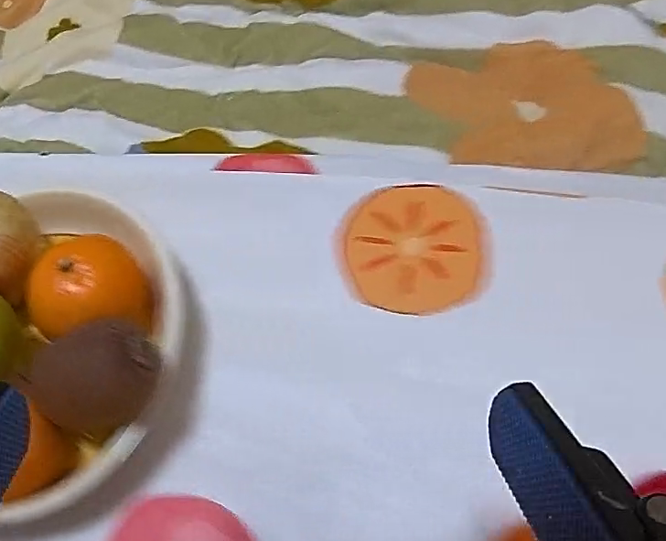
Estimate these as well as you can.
### How far does the camera sit from the spot at (495, 506), in mm? Number only.
227

### Checking: how far is the spot at (296, 261) from my camera right now, in mm? Number only.
304

### For the spot at (12, 69) and the spot at (336, 322), whose distance to the camera is larger?
spot at (12, 69)

### Measure the spot at (296, 261) to the spot at (12, 69), straight line. Measure in mm. Number only.
724

### depth of the spot at (97, 275)
Measure in mm. Number only.
245

### Tell me the distance between the spot at (518, 37) and the spot at (495, 506). Measure in mm. Number only.
601

### The spot at (661, 248) — depth, in mm? Number only.
289

### The spot at (518, 37) is how far from the camera, in mm? Number only.
649

